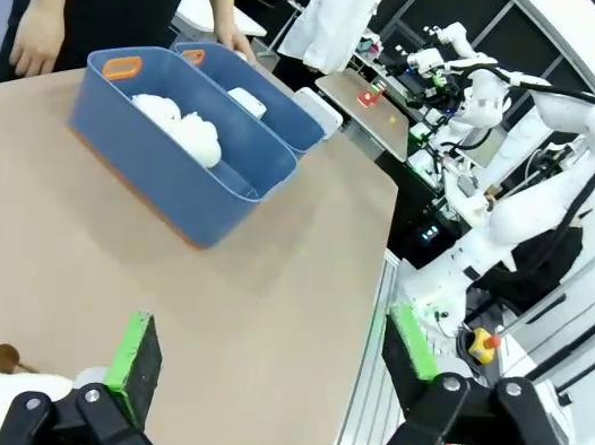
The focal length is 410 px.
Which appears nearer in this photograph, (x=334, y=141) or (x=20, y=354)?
(x=20, y=354)

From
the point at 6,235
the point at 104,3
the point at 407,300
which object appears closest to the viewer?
the point at 6,235

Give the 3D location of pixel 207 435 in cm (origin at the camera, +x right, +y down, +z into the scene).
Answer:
(-7.6, 18.6, 31.8)

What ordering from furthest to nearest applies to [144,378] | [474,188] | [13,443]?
[474,188], [144,378], [13,443]

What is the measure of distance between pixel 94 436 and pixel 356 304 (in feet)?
1.800

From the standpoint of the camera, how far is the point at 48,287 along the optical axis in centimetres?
30.8

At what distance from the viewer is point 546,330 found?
2.083 metres

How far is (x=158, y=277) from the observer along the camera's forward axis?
40.3 centimetres

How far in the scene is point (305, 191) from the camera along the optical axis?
746 millimetres

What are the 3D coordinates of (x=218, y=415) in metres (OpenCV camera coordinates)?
(-0.069, 0.176, 0.340)

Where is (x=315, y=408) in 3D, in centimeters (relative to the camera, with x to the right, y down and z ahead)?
(2.1, 20.3, 41.7)

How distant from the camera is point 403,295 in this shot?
1008 millimetres

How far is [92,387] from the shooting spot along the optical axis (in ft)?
0.307

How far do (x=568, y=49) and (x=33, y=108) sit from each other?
14.161 feet

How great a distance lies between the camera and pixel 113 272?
36.7 centimetres

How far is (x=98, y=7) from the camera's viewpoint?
61.2 cm

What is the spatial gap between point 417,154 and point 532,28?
8.832 feet

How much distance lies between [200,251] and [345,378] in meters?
0.236

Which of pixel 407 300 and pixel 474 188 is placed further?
pixel 474 188

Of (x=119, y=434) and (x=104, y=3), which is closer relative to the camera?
(x=119, y=434)

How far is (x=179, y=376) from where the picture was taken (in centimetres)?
34.1

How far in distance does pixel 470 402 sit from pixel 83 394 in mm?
103

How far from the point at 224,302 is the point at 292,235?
20.4cm
